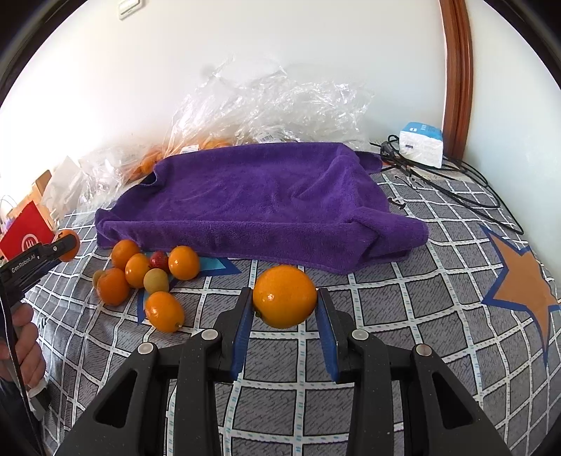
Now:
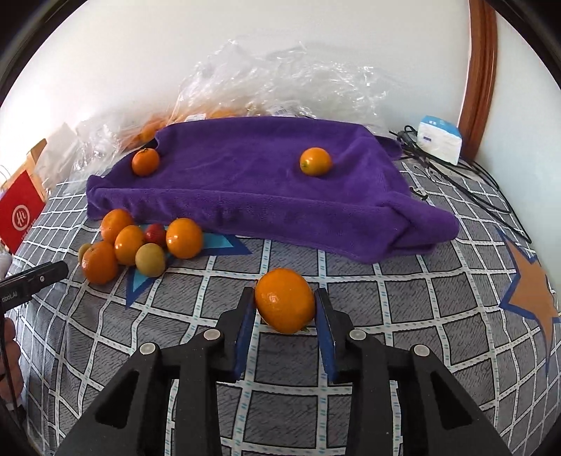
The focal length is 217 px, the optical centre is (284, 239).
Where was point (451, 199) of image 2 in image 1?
[432, 203]
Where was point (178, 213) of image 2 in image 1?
[177, 241]
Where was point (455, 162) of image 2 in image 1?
[439, 165]
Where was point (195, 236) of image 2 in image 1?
[193, 260]
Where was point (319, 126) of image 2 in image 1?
[301, 149]
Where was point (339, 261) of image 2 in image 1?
[316, 274]
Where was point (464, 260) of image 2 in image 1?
[440, 262]
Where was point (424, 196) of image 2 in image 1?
[402, 205]
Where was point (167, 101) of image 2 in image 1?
[162, 133]
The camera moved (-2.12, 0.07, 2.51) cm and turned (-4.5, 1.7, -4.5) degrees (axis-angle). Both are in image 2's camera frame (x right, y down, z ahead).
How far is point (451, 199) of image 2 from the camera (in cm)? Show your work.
Match in image 1: (432, 203)
Lens distortion: too large to triangulate
Estimated depth ≈ 20.9 cm
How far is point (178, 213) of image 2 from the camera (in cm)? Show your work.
Match in image 1: (177, 241)
Lens distortion: too large to triangulate
Estimated depth ≈ 17.3 cm
